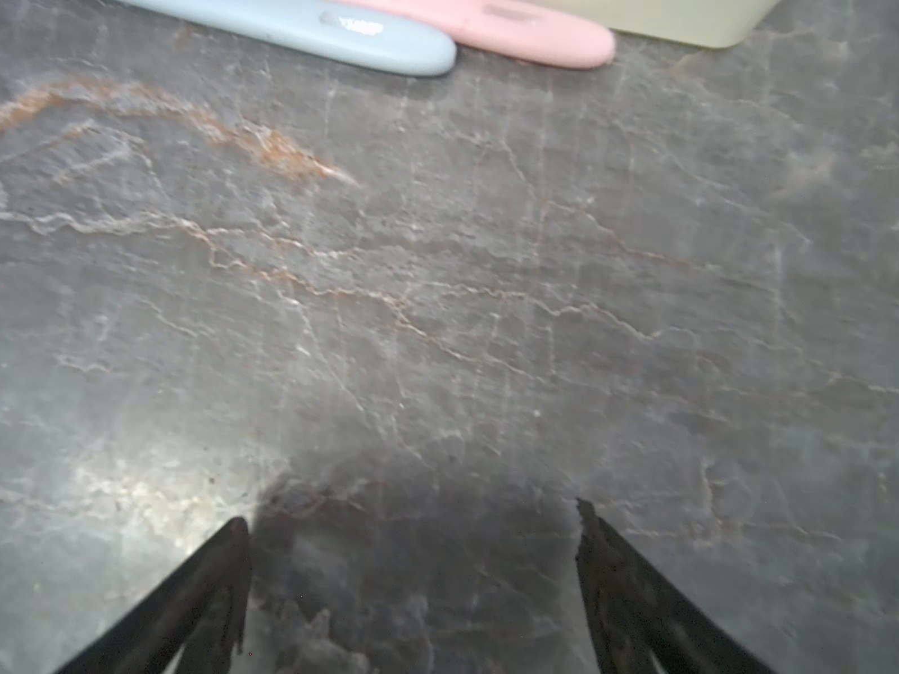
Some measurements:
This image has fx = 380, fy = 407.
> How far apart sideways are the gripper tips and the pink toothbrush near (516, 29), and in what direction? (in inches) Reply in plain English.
1.2 inches to the right, roughly.
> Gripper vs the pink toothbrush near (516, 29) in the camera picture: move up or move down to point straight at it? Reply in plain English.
Go up.
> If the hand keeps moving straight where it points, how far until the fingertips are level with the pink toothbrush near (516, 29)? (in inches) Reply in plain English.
Still 3.1 inches.
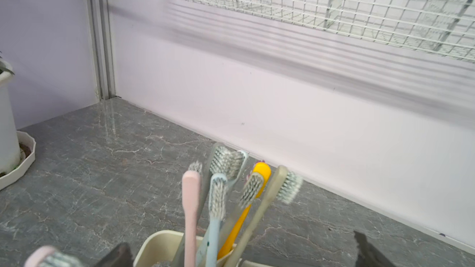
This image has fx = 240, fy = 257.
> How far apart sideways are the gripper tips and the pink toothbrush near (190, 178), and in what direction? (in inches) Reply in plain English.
1.2 inches to the left, roughly.
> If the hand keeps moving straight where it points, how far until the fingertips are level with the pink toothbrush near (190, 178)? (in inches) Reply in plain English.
Still 1.8 inches.
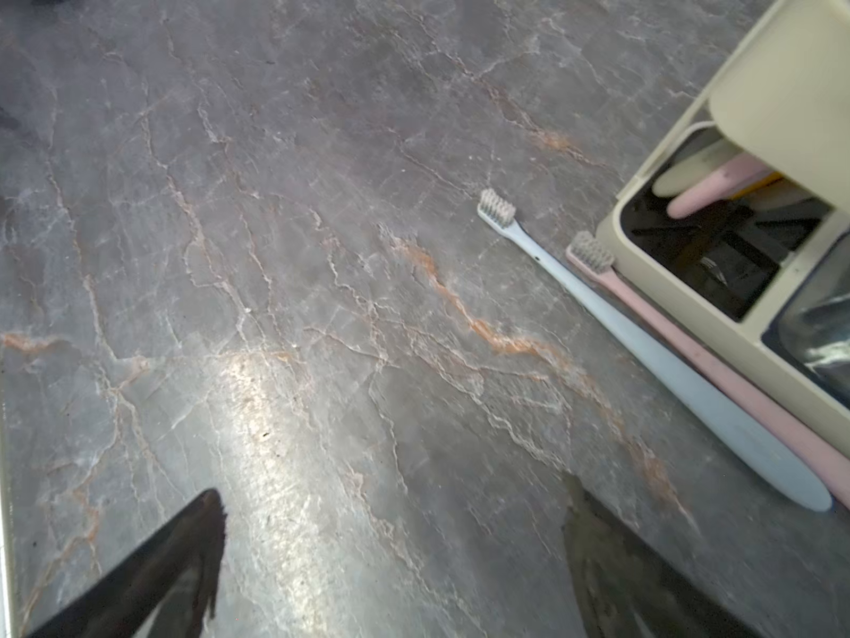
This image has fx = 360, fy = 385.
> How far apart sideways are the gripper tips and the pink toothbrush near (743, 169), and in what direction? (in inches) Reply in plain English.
5.0 inches to the right, roughly.
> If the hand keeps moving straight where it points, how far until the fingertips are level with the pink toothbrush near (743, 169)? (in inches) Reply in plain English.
Still 3.0 inches.
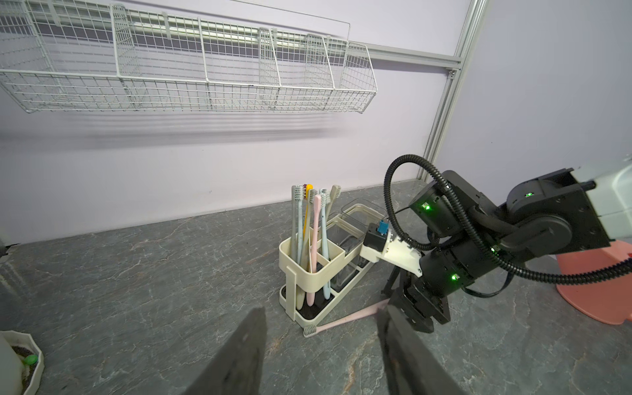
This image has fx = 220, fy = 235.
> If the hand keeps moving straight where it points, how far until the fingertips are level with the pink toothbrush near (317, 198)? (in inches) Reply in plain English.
Still 7.8 inches.
